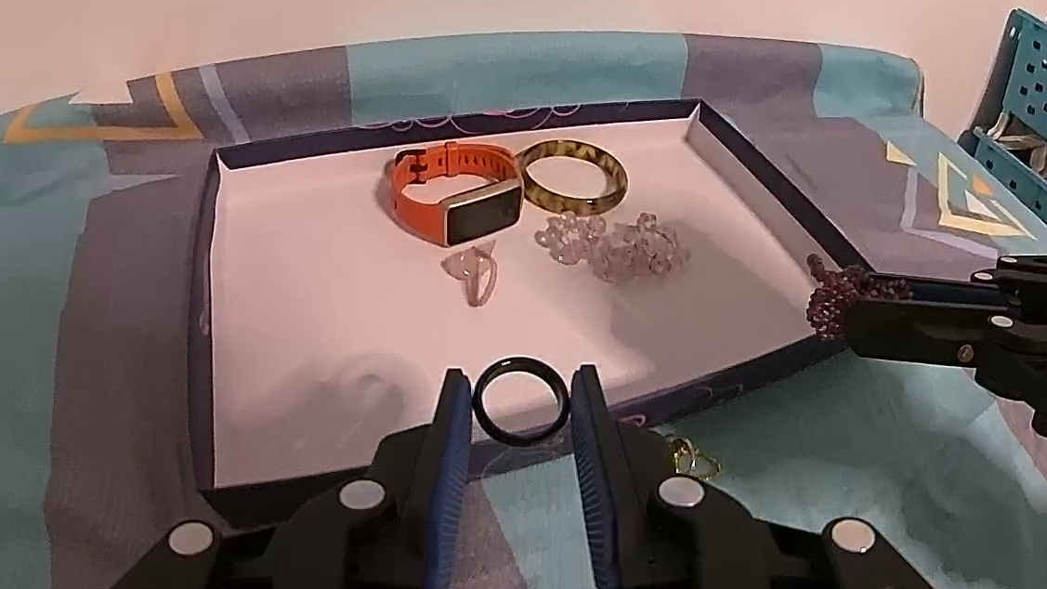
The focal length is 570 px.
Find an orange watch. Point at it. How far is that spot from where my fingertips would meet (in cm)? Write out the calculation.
Where the fingertips would meet: at (516, 388), depth ≈ 13.1 cm
Orange watch: at (468, 215), depth ≈ 26.3 cm
Ahead = object depth - fingertip depth = 26.3 - 13.1 = 13.2 cm
Right of the fingertips ≈ -2.2 cm
Down from the fingertips ≈ -4.6 cm
Distance = √(ahead² + right² + down²) = √(13.2² + (-2.2)² + (-4.6)²) = 14.2 cm
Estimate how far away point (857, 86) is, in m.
0.508
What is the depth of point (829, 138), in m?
0.406
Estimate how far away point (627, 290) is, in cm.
26.1
